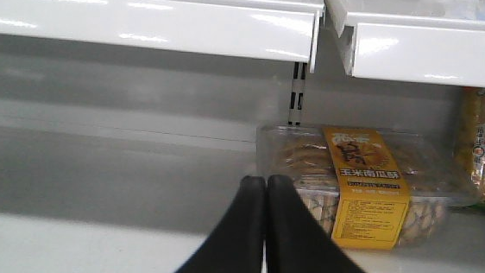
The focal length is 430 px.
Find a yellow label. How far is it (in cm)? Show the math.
Pixel: (374, 200)
Opposite edges: (340, 189), (405, 183)
Size in pixels = √((405 − 340)² + (189 − 183)²) = 65 px
Physical size ≈ 7.2 cm
Depth = focal length × physical size / size in pixels = 430 × 7.2 / 65 = 47.6 cm
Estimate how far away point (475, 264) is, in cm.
48.4
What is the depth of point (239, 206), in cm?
9.7
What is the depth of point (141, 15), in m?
0.249
